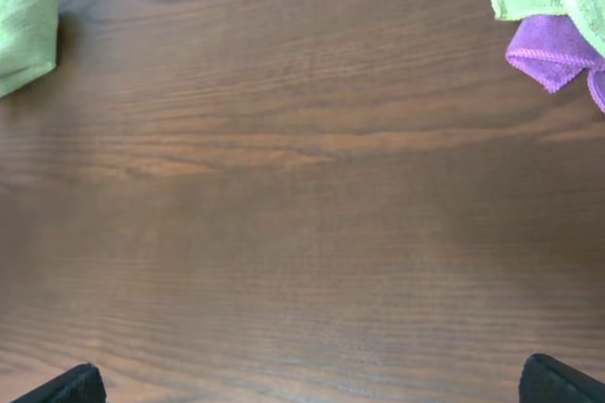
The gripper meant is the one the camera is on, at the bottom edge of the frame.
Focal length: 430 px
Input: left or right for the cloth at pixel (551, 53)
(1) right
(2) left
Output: 1
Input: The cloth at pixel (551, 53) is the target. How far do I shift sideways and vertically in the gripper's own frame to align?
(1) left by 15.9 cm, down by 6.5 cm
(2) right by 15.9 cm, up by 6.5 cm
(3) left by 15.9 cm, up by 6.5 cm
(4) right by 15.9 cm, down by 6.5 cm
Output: 2
